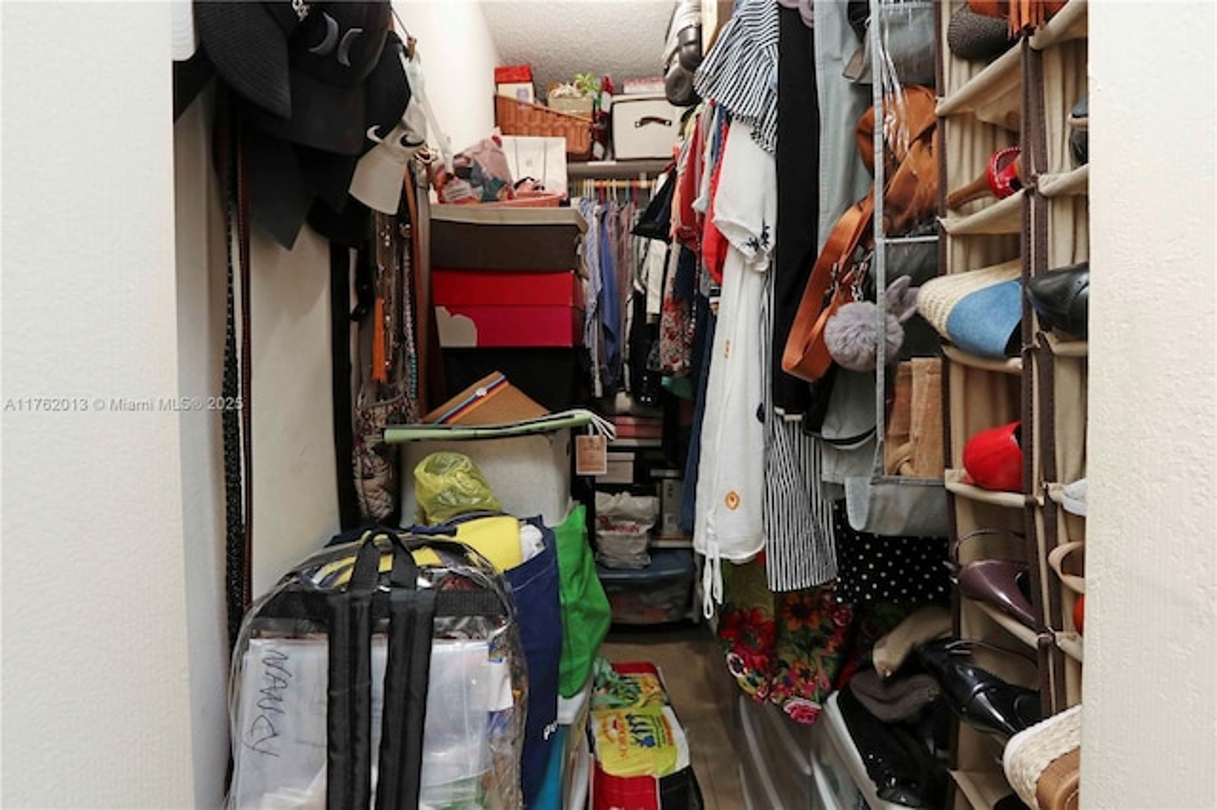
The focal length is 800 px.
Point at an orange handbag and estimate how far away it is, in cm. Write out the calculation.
Pixel: (858, 223)
Edge pixels: (793, 375), (930, 94)
Apparent span = √((930 − 793)² + (375 − 94)²) = 313 px
Physical span ≈ 48.5 cm
Distance from the camera = focal length × physical span / apparent span = 800 × 48.5 / 313 = 124.0 cm
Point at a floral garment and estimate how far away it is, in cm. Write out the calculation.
Pixel: (795, 639)
Edge pixels: (719, 626), (869, 651)
Apparent span = √((869 − 719)² + (651 − 626)²) = 152 px
Physical span ≈ 32.2 cm
Distance from the camera = focal length × physical span / apparent span = 800 × 32.2 / 152 = 169.5 cm
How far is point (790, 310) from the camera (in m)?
1.348
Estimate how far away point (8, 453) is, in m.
0.595
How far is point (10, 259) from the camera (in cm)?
60.3
